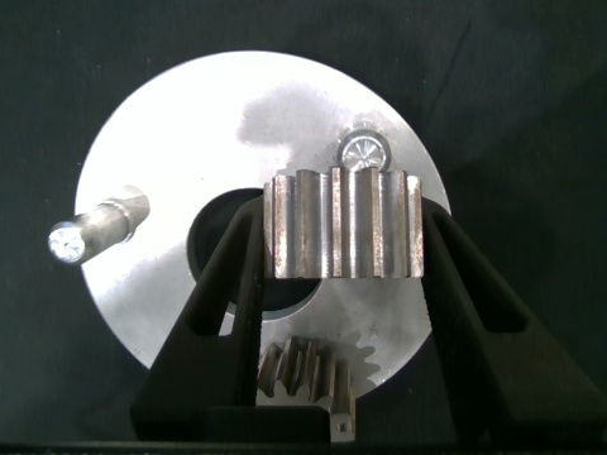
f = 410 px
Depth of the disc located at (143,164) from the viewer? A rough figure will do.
About 14 cm

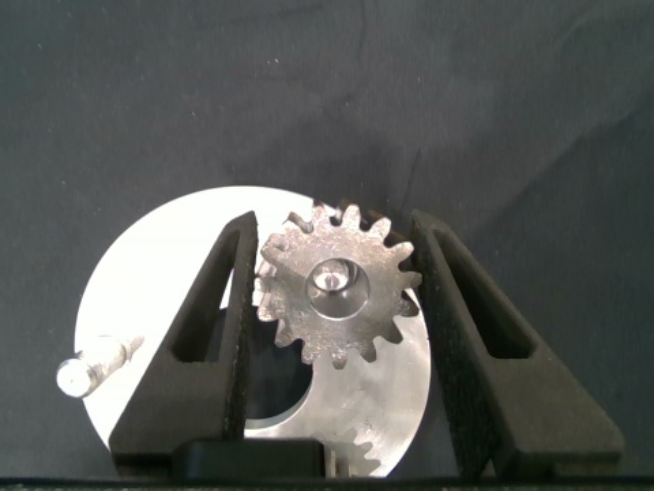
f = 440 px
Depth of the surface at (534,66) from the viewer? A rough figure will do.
About 16 cm

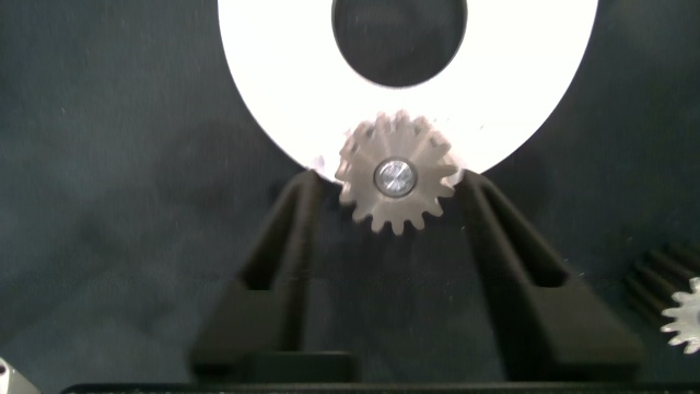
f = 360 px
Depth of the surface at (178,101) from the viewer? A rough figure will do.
About 15 cm

